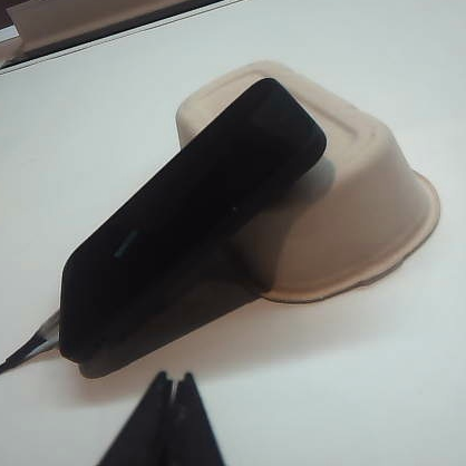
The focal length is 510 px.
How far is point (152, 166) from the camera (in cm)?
39.0
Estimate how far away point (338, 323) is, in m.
0.229
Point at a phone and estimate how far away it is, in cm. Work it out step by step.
Location: (122, 277)
Opposite edges: (60, 336), (302, 108)
Apparent span = √((302 - 60)² + (336 - 108)²) = 332 px
Physical span ≈ 16.5 cm
Distance = focal length × physical span / apparent span = 510 × 16.5 / 332 = 25.3 cm
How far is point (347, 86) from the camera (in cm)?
38.0
